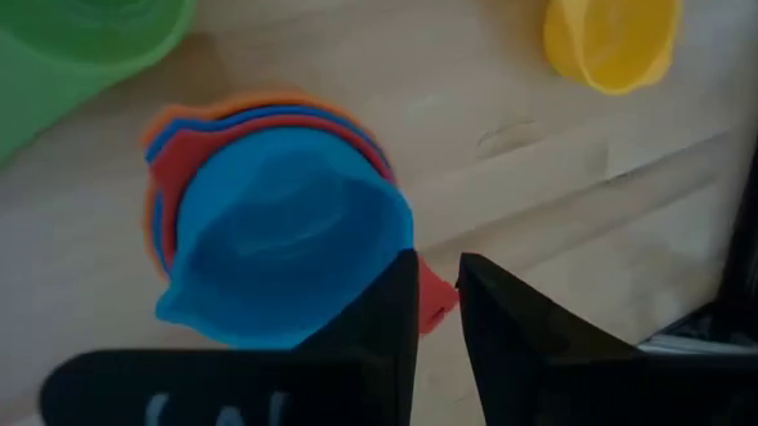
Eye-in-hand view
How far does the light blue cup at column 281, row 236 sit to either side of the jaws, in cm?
left: 5.4 cm

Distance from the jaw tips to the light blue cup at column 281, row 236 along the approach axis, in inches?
approx. 1.5 in

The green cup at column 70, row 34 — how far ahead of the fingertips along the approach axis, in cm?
approx. 3.8 cm

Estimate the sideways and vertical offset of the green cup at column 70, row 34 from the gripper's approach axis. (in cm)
left: 11.2 cm, up: 6.0 cm

